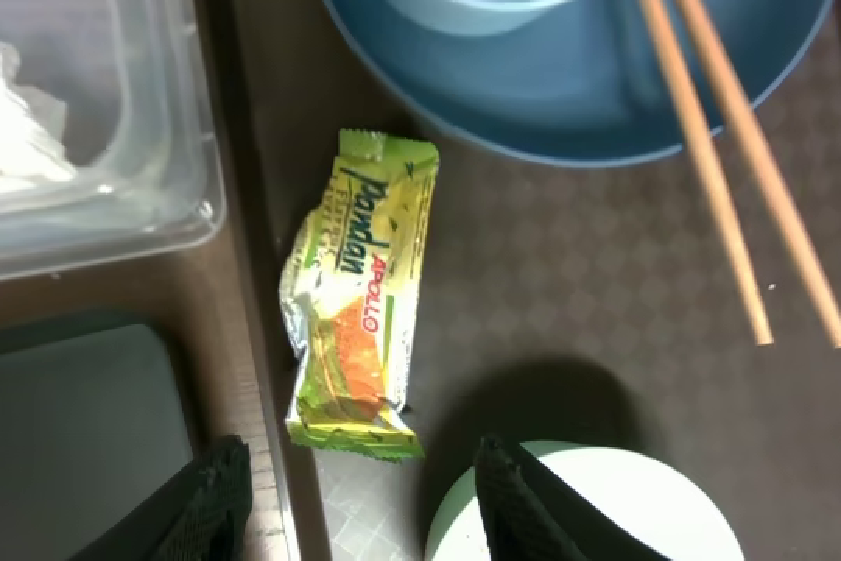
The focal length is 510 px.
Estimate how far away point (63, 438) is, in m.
0.21
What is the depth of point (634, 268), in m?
0.22
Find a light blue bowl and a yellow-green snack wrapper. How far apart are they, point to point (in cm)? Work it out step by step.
Light blue bowl: pixel (547, 91), depth ≈ 22.0 cm
Yellow-green snack wrapper: pixel (349, 285), depth ≈ 21.2 cm
Gap in the image plane ≈ 12.1 cm
Depth gap = 22.0 − 21.2 = 0.8 cm
Total distance = √(gap in the image plane² + depth gap²) = √(12.1² + 0.8²) = 12.1 cm
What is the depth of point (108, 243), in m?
0.21
